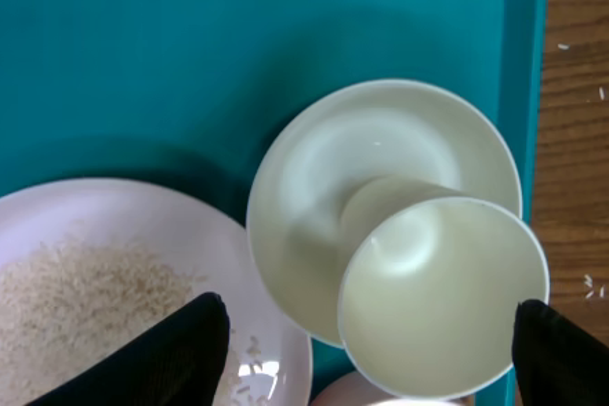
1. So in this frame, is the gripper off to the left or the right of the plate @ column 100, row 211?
right
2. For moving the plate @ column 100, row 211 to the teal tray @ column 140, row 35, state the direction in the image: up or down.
up
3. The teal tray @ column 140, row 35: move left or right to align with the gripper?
right
